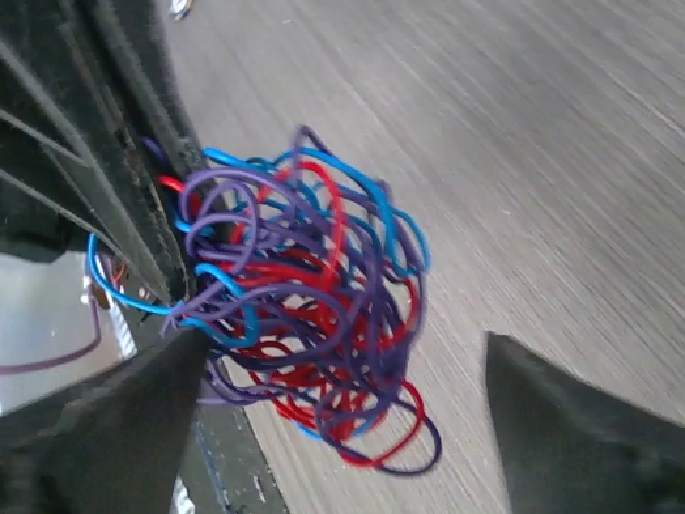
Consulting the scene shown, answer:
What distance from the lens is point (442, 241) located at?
1.060 feet

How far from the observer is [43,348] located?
70.0 centimetres

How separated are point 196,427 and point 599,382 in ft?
1.088

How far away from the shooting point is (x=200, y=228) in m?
0.131

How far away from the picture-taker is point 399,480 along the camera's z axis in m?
0.330

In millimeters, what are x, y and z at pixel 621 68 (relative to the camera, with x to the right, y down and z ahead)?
(131, -88, 264)

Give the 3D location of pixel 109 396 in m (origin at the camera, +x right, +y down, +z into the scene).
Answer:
(-0.039, 0.024, 0.095)

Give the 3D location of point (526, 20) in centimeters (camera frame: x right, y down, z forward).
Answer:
(9.7, -12.4, 29.9)

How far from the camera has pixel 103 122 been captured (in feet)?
0.406

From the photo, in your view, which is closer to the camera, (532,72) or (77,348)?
(532,72)

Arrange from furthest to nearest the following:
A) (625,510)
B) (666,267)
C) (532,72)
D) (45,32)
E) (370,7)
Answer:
(370,7), (532,72), (666,267), (45,32), (625,510)

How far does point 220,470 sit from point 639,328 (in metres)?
0.332

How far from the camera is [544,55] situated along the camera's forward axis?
29.1cm

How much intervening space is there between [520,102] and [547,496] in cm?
24.1

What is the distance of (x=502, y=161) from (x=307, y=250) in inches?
7.87

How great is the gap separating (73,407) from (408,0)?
0.332 meters

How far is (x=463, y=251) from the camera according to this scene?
1.029 feet

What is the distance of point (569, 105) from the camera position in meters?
0.279

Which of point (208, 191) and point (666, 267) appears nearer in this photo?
point (208, 191)

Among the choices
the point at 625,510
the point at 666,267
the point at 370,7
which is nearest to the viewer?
the point at 625,510

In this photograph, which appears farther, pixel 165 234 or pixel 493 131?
pixel 493 131

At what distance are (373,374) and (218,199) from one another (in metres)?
0.056

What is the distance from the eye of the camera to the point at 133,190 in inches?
5.08
